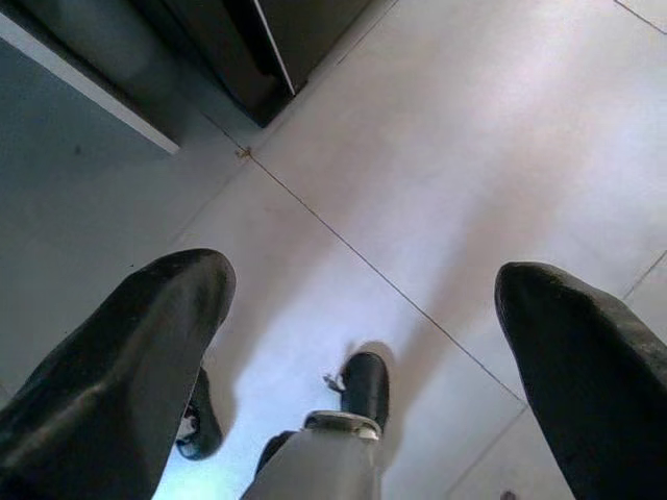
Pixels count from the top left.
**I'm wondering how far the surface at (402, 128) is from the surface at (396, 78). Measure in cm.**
8.4 centimeters

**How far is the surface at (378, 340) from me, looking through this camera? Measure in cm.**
62.9 centimeters

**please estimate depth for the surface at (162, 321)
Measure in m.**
0.069 meters

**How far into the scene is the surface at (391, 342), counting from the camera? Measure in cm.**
62.6 centimeters

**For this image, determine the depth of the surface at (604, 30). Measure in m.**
0.648 meters

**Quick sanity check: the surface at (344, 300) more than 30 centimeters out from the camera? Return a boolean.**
true

